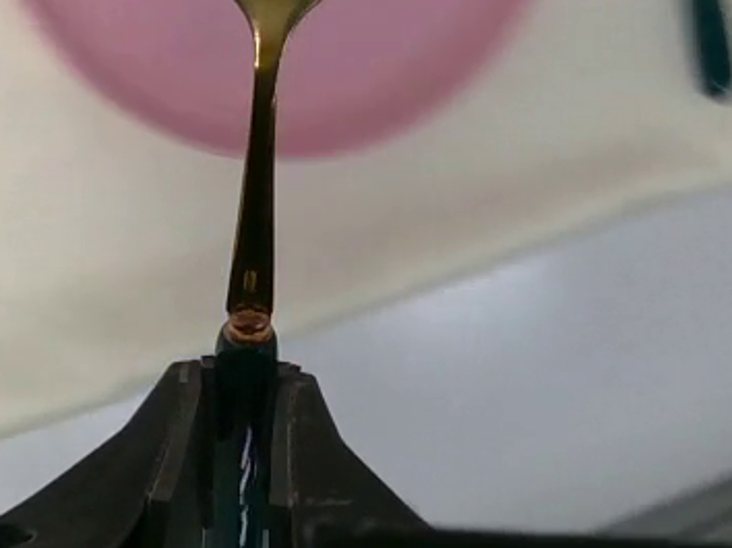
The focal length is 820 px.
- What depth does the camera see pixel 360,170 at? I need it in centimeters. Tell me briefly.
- From where the picture was taken, pixel 360,170 is about 32.4 cm away.
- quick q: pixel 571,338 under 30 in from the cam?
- Yes
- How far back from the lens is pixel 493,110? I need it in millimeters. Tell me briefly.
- Pixel 493,110 is at a depth of 335 mm.
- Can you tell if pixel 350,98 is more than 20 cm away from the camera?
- Yes
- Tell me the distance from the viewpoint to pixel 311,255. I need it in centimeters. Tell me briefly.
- The distance between the lens and pixel 311,255 is 32.7 cm.
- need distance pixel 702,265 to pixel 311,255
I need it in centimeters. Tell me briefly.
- Pixel 702,265 and pixel 311,255 are 19.2 cm apart.
